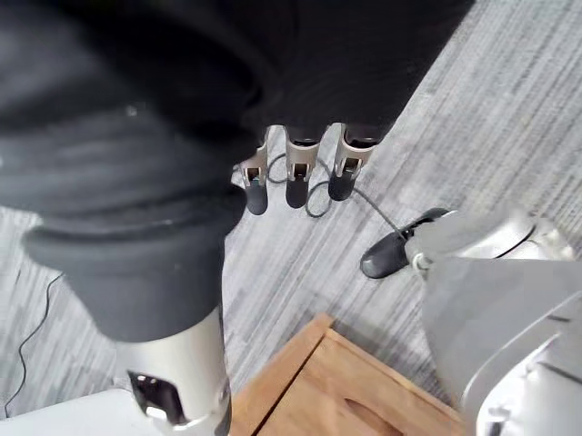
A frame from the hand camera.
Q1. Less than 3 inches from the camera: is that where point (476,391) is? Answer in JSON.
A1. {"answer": false}

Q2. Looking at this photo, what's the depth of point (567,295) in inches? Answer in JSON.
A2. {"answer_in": 4.0}

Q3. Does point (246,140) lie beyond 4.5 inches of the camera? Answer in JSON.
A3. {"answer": false}

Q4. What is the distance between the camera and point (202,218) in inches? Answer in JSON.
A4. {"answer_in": 2.1}

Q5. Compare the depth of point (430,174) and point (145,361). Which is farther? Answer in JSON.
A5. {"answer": "point (430,174)"}

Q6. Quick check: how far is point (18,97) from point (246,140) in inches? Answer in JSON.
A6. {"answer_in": 1.3}

